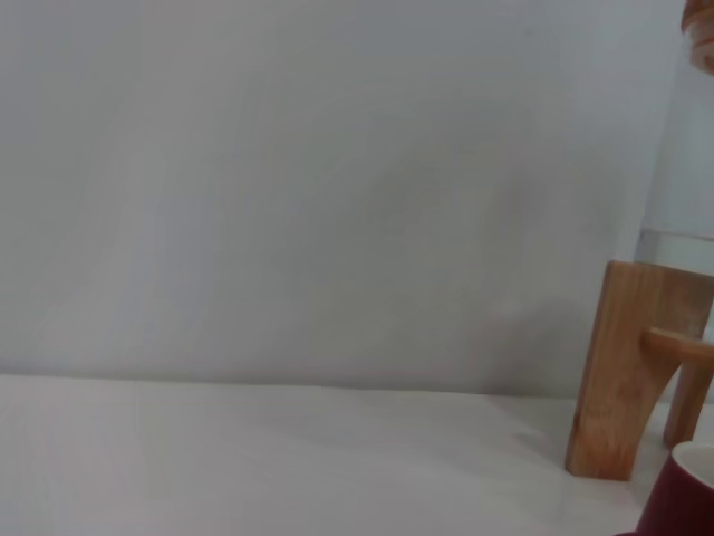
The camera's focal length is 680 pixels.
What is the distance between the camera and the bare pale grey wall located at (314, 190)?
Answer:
51.4 cm
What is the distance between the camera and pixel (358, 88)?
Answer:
51.2 cm
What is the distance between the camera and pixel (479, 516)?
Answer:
35.7 cm
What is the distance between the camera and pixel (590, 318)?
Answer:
63.4 cm
